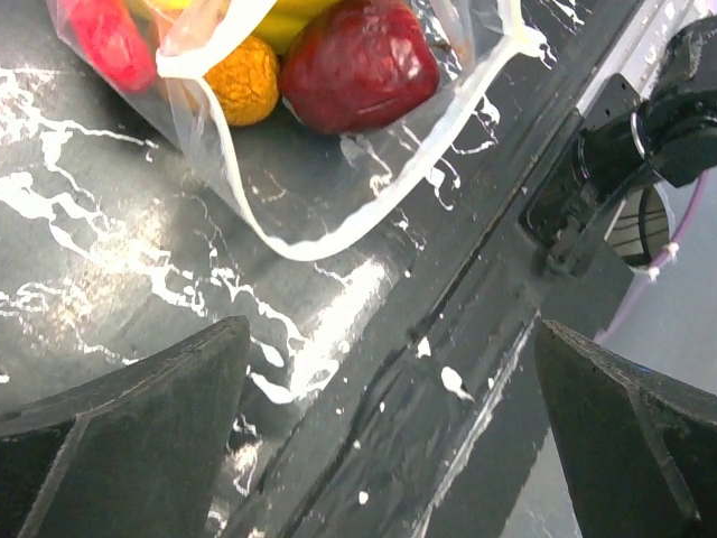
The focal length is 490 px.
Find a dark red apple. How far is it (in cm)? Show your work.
Location: (359, 77)
Edge pixels: (292, 105), (421, 29)
Apparent span = √((421 − 292)² + (105 − 29)²) = 150 px
True span ≈ 7.7 cm
Depth = focal length × true span ÷ apparent span = 490 × 7.7 ÷ 150 = 25.2 cm
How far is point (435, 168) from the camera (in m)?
0.34
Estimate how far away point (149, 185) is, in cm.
25.9
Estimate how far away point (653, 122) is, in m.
0.32
